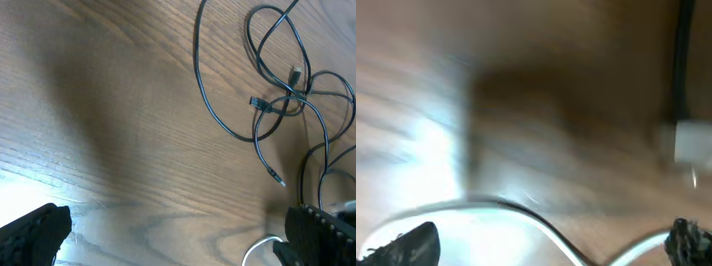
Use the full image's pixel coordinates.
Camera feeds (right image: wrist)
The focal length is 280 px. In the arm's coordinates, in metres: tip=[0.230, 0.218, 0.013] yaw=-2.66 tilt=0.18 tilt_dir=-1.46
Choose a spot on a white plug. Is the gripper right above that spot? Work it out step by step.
White plug: at (690, 145)
Where the gripper would land: (544, 215)
Gap right in the image ≈ 0.061 m
Gap up in the image ≈ 0.032 m
Image right, in the arm's axes = (cos(yaw), sin(yaw)) = (cos(-2.66), sin(-2.66)) = (-0.886, -0.463)
Image up, in the arm's axes = (-sin(yaw), cos(yaw)) = (0.463, -0.886)
Move = gap right × image right + gap up × image up = 0.061 × (-0.886, -0.463) + 0.032 × (0.463, -0.886) = (-0.039, -0.057) m
New position = tip + move = (0.230, 0.218) + (-0.039, -0.057) = (0.191, 0.161) m
Length of the move = √((-0.039)² + (-0.057)²) = 0.069 m
Lined up (within 0.02 m)? 0.069 ≥ 0.02, so no
